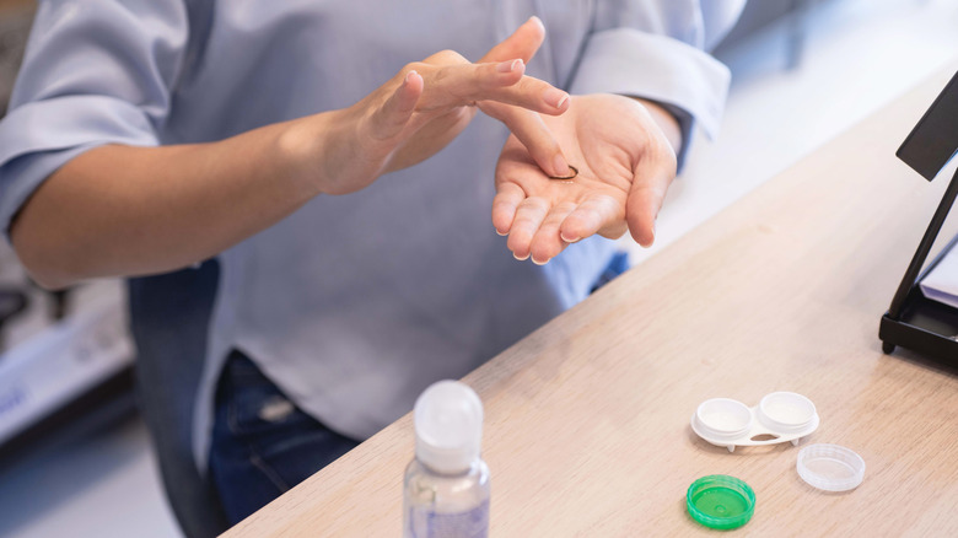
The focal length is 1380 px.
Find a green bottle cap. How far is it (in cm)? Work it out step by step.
Location: (720, 501)
Opposite edges: (685, 496), (754, 506)
Size in pixels = √((754 − 685)² + (506 − 496)²) = 70 px
True size ≈ 3.3 cm
Distance from the camera = focal length × true size / size in pixels = 1380 × 3.3 / 70 = 65.1 cm
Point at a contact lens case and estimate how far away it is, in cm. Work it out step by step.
Location: (755, 420)
Opposite edges: (692, 425), (817, 417)
Size in pixels = √((817 − 692)² + (425 − 417)²) = 125 px
True size ≈ 6.3 cm
Distance from the camera = focal length × true size / size in pixels = 1380 × 6.3 / 125 = 69.6 cm
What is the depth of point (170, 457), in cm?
93.1
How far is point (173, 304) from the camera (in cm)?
91.2
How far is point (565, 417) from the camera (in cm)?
71.7
